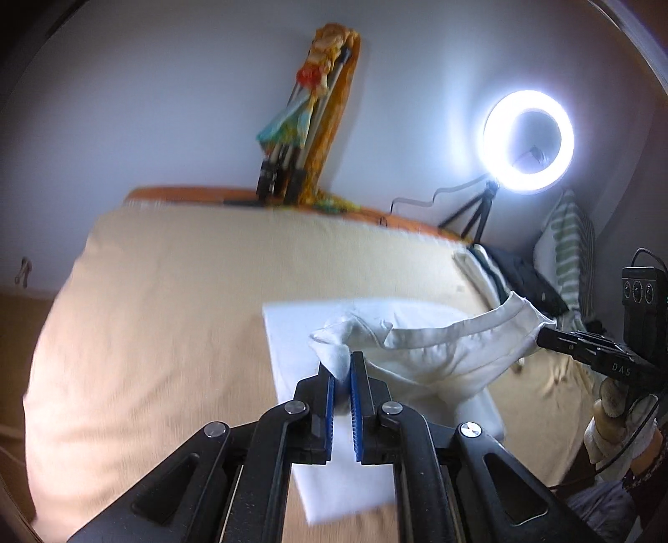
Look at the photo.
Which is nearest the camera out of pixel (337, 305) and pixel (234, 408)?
pixel (234, 408)
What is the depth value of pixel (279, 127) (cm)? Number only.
32.9
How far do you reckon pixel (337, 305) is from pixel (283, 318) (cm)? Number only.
6.8
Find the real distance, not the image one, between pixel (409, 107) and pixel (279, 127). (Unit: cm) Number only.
27.1
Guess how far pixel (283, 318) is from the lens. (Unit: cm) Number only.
25.1
